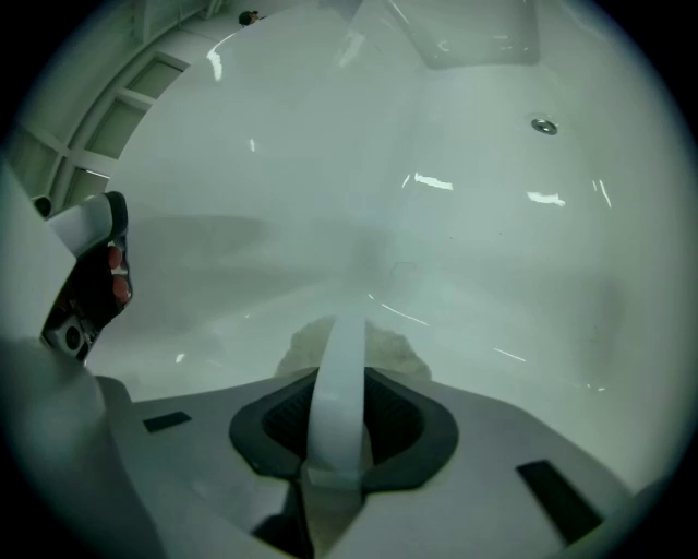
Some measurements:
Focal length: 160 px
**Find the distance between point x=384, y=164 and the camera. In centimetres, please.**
I'd say 29.1 cm.

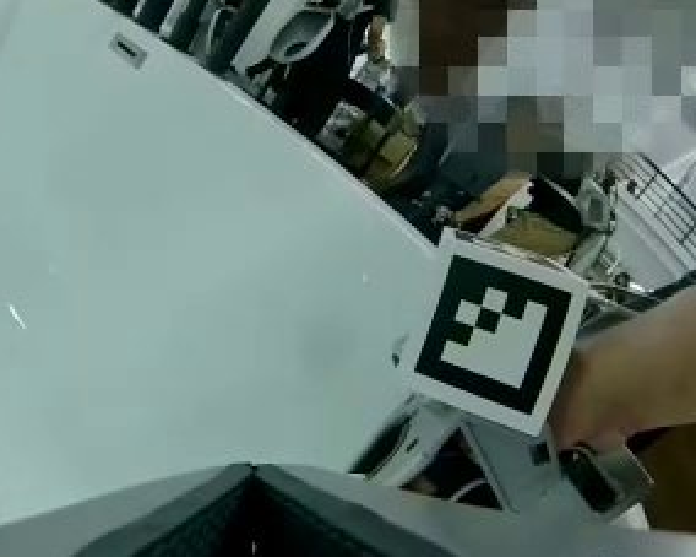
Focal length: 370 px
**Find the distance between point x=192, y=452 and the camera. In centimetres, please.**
I'd say 36.3 cm.

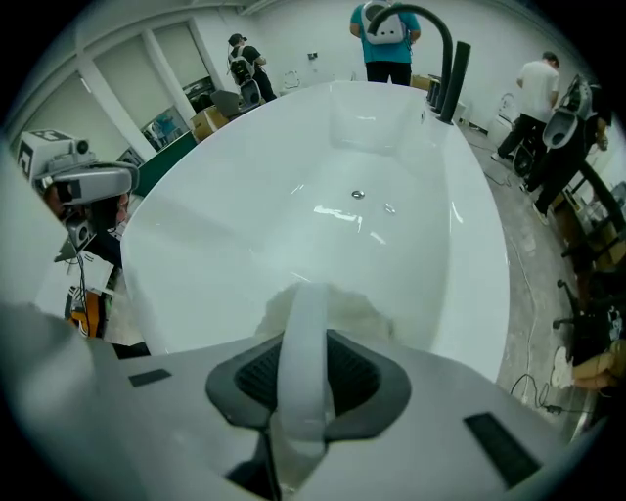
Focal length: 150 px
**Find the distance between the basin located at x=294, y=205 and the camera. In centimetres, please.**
I'd say 73.0 cm.

